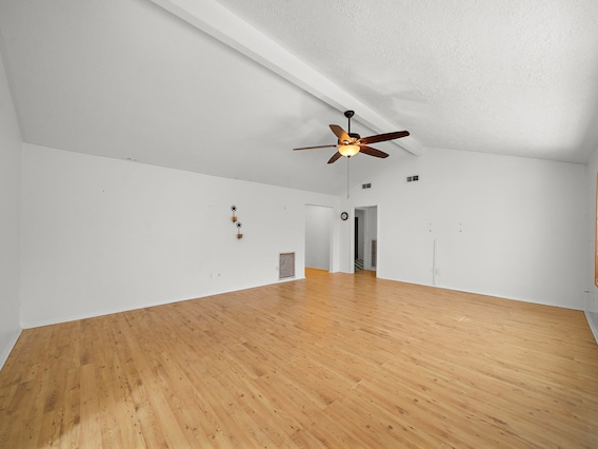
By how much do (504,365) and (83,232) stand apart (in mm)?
5583

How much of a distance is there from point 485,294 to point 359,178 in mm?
3928

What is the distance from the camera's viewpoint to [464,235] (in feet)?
17.4

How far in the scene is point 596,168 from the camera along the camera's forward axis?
3.27 meters

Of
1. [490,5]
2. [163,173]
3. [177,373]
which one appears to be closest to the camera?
[490,5]

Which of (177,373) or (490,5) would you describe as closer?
(490,5)

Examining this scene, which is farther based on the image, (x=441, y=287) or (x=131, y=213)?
(x=441, y=287)

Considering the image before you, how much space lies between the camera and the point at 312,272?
7626mm

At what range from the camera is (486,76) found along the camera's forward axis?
234 cm

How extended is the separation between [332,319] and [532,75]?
3476 millimetres

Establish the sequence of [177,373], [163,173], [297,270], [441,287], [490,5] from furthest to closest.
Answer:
[297,270] > [441,287] > [163,173] > [177,373] > [490,5]

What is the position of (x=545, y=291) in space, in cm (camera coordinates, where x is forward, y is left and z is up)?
(445, -457, -124)

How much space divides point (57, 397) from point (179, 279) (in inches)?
105

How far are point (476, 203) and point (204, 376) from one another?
582 cm

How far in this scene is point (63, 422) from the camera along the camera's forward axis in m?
1.64

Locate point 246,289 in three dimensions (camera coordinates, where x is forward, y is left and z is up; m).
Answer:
(5.46, 1.19, -1.48)

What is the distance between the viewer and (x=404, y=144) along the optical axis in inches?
201

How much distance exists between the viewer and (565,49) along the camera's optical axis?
1761 millimetres

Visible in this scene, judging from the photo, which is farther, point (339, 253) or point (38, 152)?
point (339, 253)

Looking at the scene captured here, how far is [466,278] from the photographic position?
5252 mm

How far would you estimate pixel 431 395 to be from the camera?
75.9 inches

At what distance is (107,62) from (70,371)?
9.87 feet

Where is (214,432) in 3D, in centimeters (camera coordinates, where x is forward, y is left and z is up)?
(155, 55, -135)
